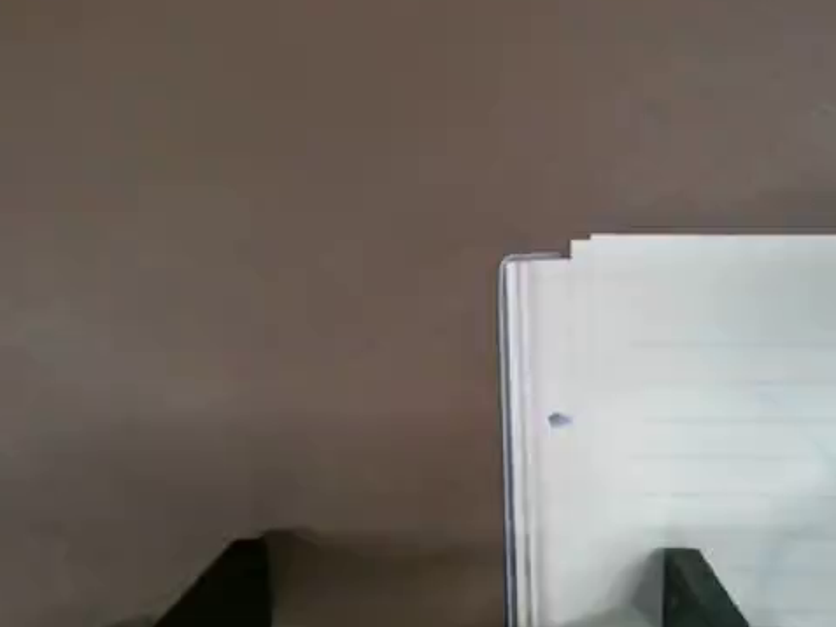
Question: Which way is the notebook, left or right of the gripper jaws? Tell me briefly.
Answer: For the notebook, it's right.

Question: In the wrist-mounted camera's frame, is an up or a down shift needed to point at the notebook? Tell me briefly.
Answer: Head up to aim at the notebook.

